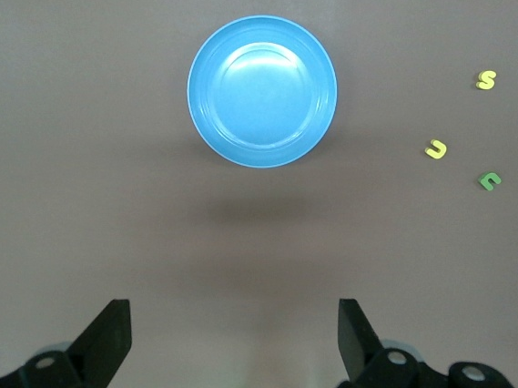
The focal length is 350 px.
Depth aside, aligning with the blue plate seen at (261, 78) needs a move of 0.6 in to the right and 6.4 in up.
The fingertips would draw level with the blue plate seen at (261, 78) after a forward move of 13.1 in.
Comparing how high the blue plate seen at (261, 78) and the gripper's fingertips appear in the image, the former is higher.
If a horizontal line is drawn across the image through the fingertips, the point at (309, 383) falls below it.
